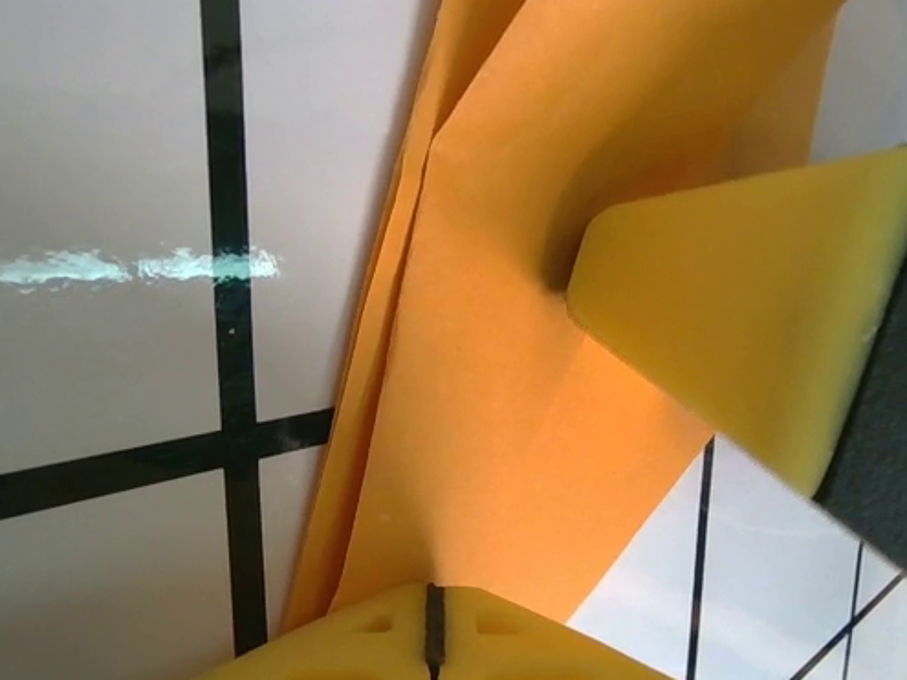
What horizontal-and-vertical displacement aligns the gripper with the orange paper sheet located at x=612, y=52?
Right by 0.024 m, up by 0.066 m.
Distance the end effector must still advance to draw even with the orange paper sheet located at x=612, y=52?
0.038 m.
